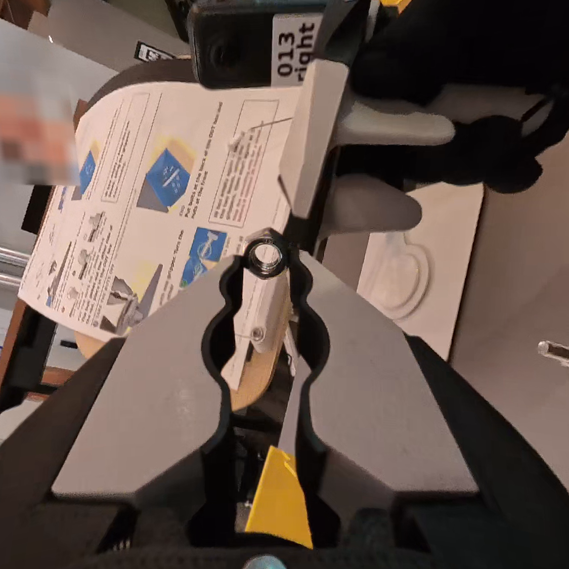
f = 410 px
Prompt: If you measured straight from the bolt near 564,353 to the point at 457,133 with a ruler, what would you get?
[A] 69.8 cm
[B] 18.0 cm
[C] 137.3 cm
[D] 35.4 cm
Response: [B]

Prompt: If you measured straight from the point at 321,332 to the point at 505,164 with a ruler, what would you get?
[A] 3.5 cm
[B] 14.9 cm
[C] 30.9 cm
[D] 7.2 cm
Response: [B]

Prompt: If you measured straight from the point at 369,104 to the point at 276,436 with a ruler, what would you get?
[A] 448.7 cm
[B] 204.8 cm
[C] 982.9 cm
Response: [B]

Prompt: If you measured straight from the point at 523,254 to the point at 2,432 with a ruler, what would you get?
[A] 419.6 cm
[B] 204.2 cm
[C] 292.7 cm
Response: [A]

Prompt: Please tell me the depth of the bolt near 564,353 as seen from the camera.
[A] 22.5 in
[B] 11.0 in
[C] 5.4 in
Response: [B]

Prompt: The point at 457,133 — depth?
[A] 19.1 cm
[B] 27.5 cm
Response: [A]

